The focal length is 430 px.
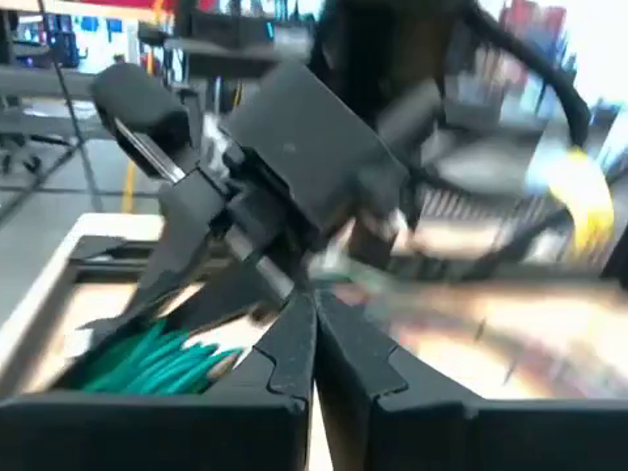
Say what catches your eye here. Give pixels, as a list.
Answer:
- wound cord (169, 360)

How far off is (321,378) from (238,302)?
0.081 meters

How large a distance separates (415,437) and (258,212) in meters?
0.133

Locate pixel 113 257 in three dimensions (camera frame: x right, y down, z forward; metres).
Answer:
(-0.250, 0.027, 0.506)

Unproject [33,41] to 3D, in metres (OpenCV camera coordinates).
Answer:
(-1.434, -0.994, 2.036)

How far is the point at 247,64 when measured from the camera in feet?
2.475

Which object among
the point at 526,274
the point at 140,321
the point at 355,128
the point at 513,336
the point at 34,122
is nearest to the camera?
the point at 355,128

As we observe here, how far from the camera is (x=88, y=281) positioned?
47.2 cm

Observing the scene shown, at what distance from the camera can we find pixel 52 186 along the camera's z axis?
7.696ft

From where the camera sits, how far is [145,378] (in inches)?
5.35

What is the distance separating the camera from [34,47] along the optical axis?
2043 mm

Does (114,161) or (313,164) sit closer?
(313,164)

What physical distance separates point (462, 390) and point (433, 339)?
45.1cm

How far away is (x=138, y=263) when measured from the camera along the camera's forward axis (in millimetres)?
502

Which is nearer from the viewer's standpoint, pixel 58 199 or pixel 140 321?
pixel 140 321

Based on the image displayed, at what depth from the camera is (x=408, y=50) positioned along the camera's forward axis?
0.174 m

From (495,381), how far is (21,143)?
9.535ft

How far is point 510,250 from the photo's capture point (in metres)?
0.566
